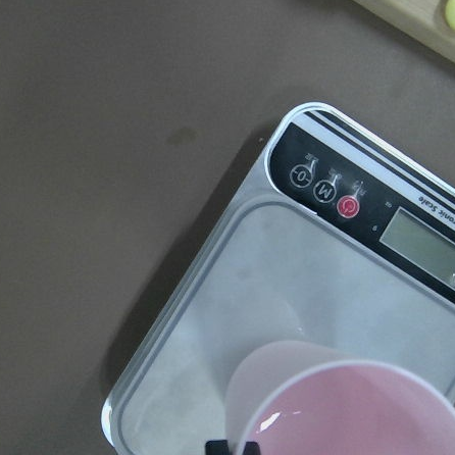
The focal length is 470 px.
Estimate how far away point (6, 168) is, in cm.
24.9
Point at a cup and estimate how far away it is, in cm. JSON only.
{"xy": [350, 414], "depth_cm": 22.0}
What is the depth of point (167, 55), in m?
0.254
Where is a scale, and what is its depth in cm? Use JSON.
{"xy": [279, 272], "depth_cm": 22.5}
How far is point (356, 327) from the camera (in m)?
0.228
